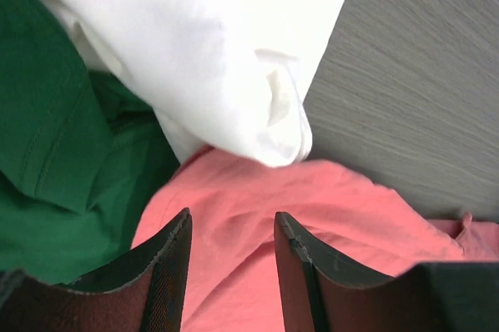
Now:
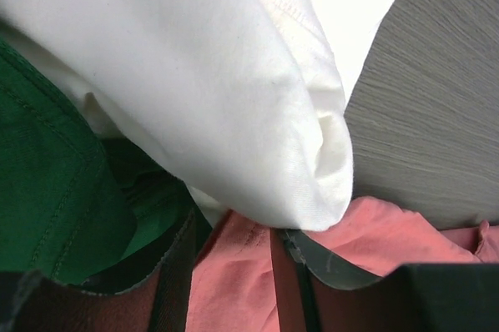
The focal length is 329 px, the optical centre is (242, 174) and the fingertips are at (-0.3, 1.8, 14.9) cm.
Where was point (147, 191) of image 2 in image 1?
[125, 126]
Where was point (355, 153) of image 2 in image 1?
[327, 128]
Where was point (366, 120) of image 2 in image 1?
[336, 98]
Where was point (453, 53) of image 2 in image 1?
[422, 43]
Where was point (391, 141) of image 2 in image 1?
[363, 121]
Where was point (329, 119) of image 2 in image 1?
[275, 74]
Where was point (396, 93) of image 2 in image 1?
[366, 75]
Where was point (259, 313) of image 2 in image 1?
[224, 252]
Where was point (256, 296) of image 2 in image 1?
[222, 237]
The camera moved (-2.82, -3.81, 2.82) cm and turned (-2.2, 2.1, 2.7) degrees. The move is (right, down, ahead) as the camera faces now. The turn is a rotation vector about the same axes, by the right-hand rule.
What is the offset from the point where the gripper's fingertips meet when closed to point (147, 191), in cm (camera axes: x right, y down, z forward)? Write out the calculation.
In image 1: (125, 126)
Lens distortion: small
With the camera's turn undone = (125, 126) rotated by (2.2, -2.1, -2.7) degrees = (108, 118)
Shift in y = 118 − 191 = -73 px
Pixels from centre = 118 − 174 = -56 px
Depth = (focal length × move down − pixels from centre × move ahead) ÷ shift = (329 × (-3.81) − (-56) × 2.82) ÷ (-73) = (-1253.49 − (-157.92)) ÷ (-73) = -1095.57 ÷ (-73) = 15.0 cm
Right of the camera = (x − centre x) × depth ÷ focal length = (147 − 242) × 15.0 ÷ 329 = -4.3 cm
Down from the camera = (y − centre y) × depth ÷ focal length = (191 − 174) × 15.0 ÷ 329 = 0.8 cm
From the fingertips = (right, down, depth) − fingertips = (-4.3, 0.8, 15.0) − (-0.3, 1.8, 14.9) = (-4.0, -1.0, 0.1) cm
Would closing now pinch that exact spot? maybe
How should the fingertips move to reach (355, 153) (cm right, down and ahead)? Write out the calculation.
In image 1: (327, 128)
Lens distortion: small
With the camera's turn undone = (327, 128) rotated by (2.2, -2.1, -2.7) degrees = (312, 112)
Shift in x = 312 − 355 = -43 px
Pixels from centre = 312 − 242 = 70 px
Depth = (focal length × move right − pixels from centre × move ahead) ÷ shift = (329 × (-2.82) − 70 × 2.82) ÷ (-43) = (-927.78 − 197.4) ÷ (-43) = -1125.18 ÷ (-43) = 26.2 cm
Right of the camera = (x − centre x) × depth ÷ focal length = (355 − 242) × 26.2 ÷ 329 = 9.0 cm
Down from the camera = (y − centre y) × depth ÷ focal length = (153 − 174) × 26.2 ÷ 329 = -1.7 cm
From the fingertips = (right, down, depth) − fingertips = (9.0, -1.7, 26.2) − (-0.3, 1.8, 14.9) = (9.3, -3.5, 11.3) cm
Would closing now pinch that exact spot? no
